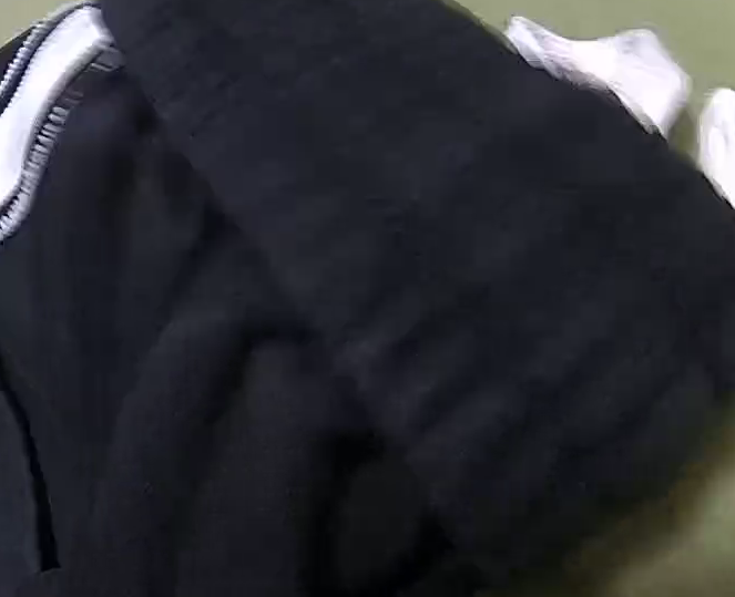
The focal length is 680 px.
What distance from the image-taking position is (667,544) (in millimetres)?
97

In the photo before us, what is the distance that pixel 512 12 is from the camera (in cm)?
16.7

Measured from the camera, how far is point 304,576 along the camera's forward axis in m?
0.084

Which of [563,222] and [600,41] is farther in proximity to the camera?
[600,41]

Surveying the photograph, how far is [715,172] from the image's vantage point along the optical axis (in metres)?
0.123

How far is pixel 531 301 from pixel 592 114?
0.124ft

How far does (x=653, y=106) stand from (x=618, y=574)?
0.301 feet

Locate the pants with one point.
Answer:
[113,368]

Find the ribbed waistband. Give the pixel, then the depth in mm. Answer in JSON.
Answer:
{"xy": [445, 172], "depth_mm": 101}

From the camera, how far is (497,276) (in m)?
0.093

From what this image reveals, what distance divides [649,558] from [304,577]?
0.182 ft

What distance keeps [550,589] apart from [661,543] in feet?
0.064

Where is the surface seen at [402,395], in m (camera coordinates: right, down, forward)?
(0.005, 0.013, 0.088)

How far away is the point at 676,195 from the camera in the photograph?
0.100 metres

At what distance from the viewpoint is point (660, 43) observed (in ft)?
0.475

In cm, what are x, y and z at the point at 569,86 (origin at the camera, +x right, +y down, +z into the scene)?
(3.6, -3.6, 11.0)

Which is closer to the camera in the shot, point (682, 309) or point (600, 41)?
point (682, 309)

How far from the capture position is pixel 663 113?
13.0 cm
